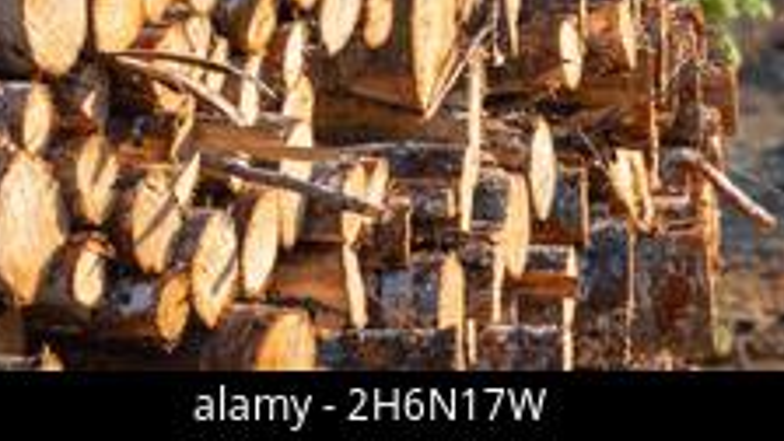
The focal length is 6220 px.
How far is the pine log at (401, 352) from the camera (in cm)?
1114.8
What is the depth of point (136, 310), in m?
9.969
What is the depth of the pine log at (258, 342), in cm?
1033.6
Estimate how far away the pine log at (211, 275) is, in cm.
1022.7
